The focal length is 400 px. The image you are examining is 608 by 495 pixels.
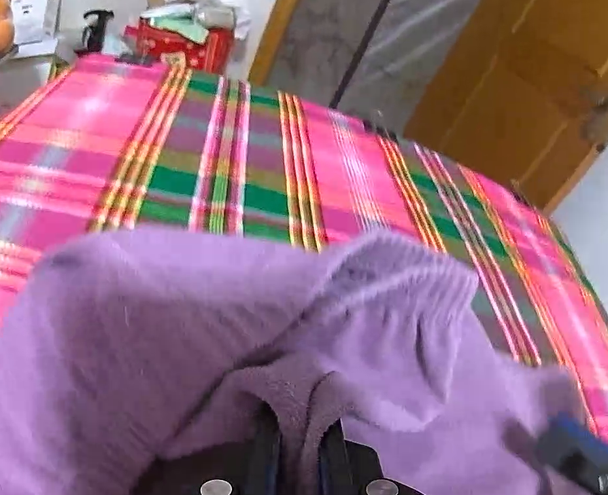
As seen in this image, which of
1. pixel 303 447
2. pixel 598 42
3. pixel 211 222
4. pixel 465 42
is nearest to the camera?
pixel 303 447

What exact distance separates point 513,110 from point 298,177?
1197mm

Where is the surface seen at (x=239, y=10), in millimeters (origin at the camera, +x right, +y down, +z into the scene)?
(-205, -778, 1143)

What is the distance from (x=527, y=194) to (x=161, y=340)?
1.22 m

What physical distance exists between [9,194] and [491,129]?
1.45 m

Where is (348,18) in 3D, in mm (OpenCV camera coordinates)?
(190, -1023, 1581)

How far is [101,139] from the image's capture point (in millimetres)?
302

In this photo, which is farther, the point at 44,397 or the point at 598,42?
the point at 598,42

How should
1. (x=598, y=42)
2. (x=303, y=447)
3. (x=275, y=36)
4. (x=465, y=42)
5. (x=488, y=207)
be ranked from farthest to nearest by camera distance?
(x=465, y=42) > (x=275, y=36) > (x=598, y=42) > (x=488, y=207) > (x=303, y=447)

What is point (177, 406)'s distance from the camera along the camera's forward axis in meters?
0.13

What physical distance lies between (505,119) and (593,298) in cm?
99.5

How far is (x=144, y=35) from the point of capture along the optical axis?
1073 mm

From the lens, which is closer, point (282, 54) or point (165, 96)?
point (165, 96)

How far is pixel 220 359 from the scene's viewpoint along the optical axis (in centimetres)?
13.3

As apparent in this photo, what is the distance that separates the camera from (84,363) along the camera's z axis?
0.430ft

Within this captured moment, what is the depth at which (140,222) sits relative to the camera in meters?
0.25

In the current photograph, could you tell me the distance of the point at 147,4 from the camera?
1152 millimetres

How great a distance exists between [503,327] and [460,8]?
1809mm

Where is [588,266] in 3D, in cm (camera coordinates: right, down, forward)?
(92.0, 2.6, 107.6)

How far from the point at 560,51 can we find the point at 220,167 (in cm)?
126.9

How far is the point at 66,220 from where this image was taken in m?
0.23

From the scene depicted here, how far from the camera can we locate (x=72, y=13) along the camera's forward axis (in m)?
1.10

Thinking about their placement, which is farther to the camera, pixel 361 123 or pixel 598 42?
pixel 598 42
